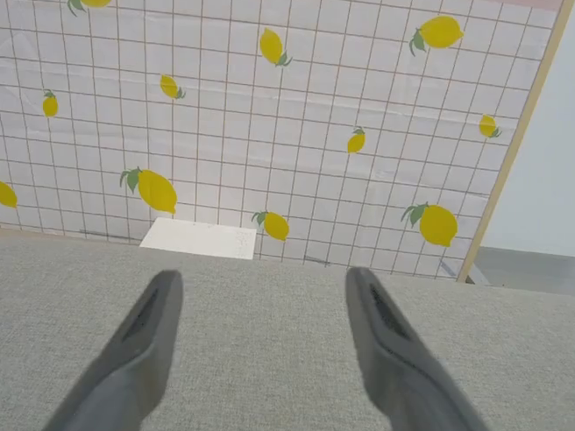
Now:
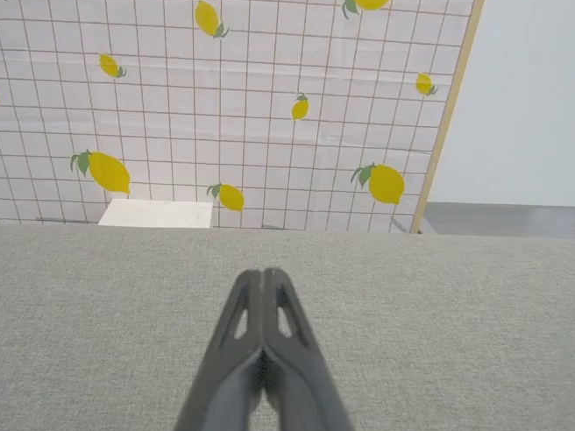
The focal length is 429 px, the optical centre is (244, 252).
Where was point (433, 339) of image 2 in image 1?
[527, 413]
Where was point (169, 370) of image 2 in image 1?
[237, 422]
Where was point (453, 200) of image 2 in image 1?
[507, 246]
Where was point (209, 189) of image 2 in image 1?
[255, 216]
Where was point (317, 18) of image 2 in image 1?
[383, 53]
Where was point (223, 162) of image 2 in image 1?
[272, 190]
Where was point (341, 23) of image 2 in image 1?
[407, 59]
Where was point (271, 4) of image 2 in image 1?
[337, 37]
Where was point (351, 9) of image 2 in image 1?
[419, 46]
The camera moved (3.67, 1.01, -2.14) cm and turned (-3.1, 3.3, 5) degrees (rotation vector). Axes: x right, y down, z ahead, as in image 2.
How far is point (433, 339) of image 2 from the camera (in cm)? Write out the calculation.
Same point in image 1: (527, 413)
Lens distortion: too large to triangulate
Depth ~ 29.8 cm
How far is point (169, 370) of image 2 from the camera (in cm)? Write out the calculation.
Same point in image 1: (237, 422)
Lens distortion: small
Without the rotation = (237, 422) rotated by (3.1, -3.3, -5) degrees = (226, 397)
Disparity in x = 226 - 169 = 57 px
Pixels from centre = 226 - 244 = -18 px
Depth = (focal length * move right - pixels from centre * move ahead) / disparity = (429 * 3.67 - (-18) * (-2.14)) / 57 = (1574.43 - 38.52) / 57 = 1535.91 / 57 = 26.9 cm
